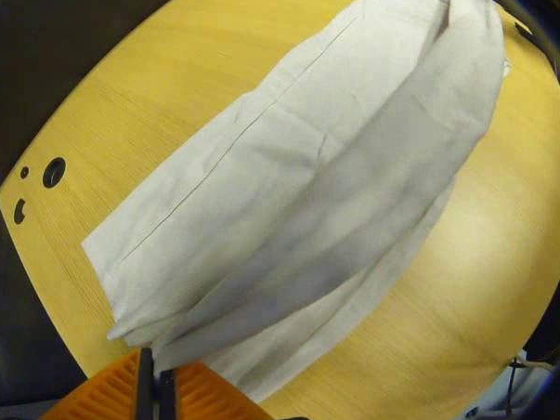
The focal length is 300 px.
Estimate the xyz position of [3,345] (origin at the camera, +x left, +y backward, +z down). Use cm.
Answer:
(47.4, -31.2, 29.9)

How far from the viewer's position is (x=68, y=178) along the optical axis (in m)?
0.33

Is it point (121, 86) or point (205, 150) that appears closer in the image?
point (205, 150)

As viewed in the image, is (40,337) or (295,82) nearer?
(295,82)

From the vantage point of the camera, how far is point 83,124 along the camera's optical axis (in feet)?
1.19

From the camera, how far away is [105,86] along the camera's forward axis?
38.2 centimetres

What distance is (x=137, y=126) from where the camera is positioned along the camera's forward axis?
337mm

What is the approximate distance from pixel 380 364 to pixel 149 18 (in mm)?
666

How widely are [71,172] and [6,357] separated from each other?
0.43 metres

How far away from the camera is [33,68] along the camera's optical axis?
0.27 m

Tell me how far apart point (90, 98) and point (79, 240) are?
0.919 feet

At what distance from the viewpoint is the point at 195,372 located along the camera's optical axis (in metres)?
0.10

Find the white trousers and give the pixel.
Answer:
(307, 186)

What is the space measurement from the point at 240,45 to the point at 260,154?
23.9 cm

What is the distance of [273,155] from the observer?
0.24 metres

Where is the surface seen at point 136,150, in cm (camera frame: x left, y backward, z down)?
(16.8, -32.2, -8.4)

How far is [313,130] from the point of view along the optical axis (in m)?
0.24

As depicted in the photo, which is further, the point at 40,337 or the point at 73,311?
the point at 40,337

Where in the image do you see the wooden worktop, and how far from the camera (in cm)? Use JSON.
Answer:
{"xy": [158, 85], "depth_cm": 35.9}
